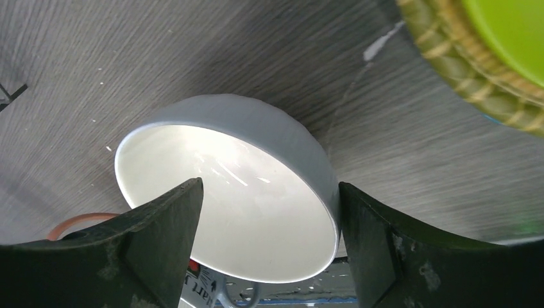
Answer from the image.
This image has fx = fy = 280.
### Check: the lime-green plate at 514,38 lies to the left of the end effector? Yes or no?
No.

